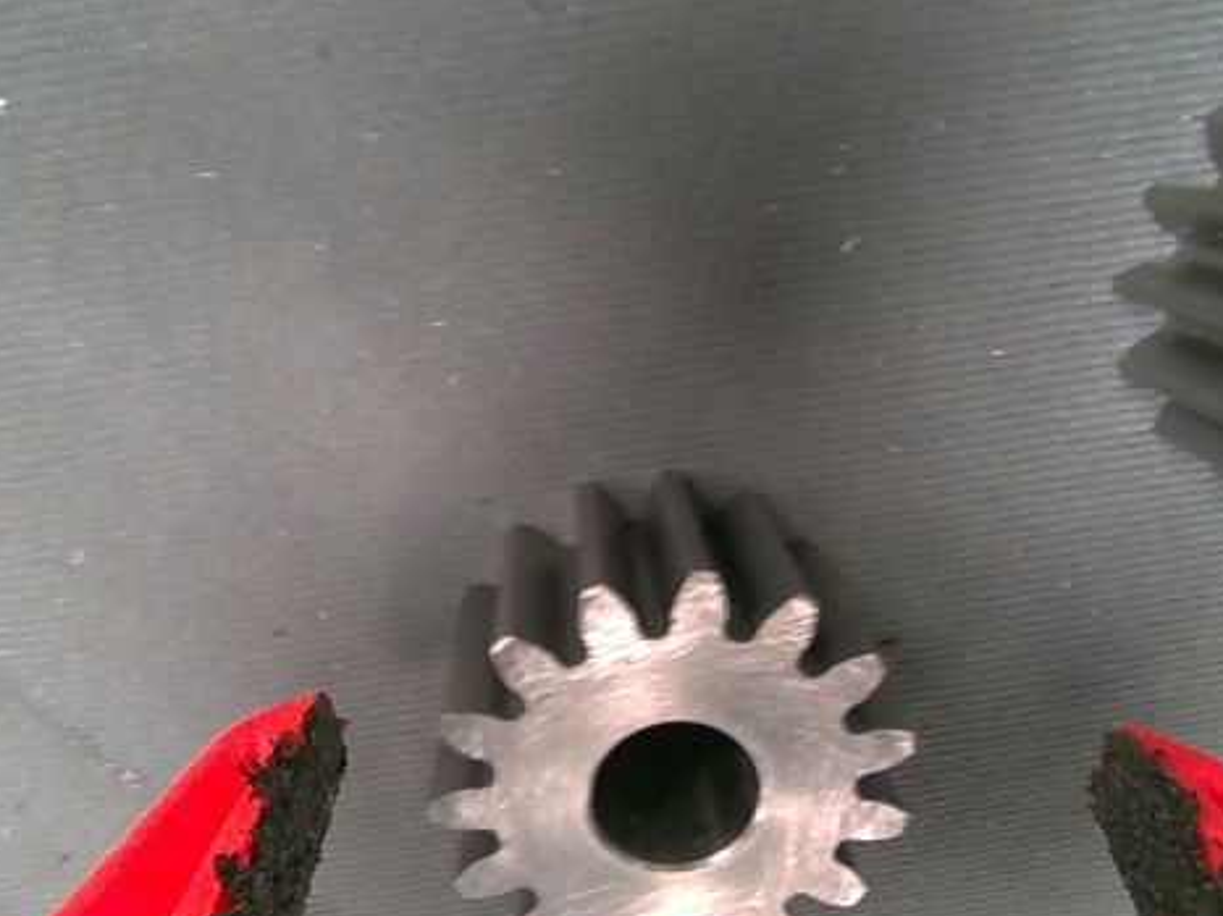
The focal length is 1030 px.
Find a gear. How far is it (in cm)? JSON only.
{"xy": [670, 796], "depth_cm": 9.8}
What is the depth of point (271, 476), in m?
0.100
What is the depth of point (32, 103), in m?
0.087
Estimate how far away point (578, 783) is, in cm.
8.6
